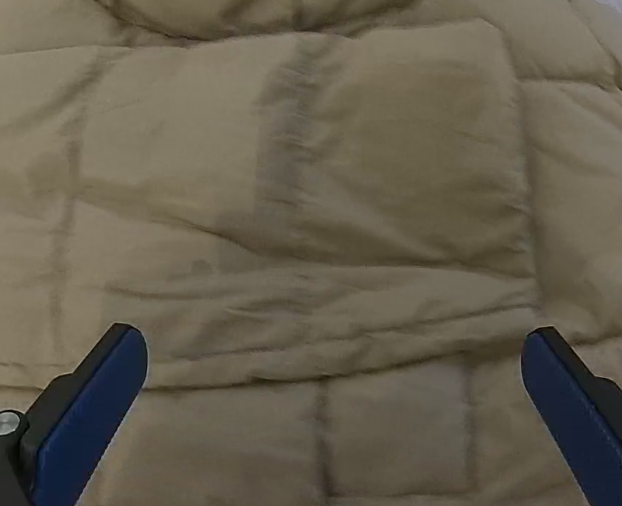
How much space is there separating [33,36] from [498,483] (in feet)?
1.034

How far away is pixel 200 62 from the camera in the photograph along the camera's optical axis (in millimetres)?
184

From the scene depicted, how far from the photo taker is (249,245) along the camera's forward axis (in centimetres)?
17.2

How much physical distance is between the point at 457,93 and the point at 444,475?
153mm

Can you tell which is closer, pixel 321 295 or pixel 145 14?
pixel 321 295

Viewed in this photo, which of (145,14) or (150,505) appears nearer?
(150,505)

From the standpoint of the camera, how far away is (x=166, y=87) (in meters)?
0.178

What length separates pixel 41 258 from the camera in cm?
17.1

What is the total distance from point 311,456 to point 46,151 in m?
0.173

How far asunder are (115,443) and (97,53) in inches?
7.10

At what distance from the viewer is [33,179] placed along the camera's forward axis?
0.178 metres

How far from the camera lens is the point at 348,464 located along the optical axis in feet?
0.522

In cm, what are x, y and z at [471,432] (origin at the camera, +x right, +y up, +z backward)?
(6.1, -7.2, -16.0)

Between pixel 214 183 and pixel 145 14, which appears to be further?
pixel 145 14

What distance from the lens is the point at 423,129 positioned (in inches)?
6.67

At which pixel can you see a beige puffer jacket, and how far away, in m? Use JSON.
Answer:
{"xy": [297, 167], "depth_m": 0.172}

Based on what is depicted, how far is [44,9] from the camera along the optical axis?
201mm

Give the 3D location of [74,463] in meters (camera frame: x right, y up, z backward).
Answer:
(-0.046, -0.042, -0.073)
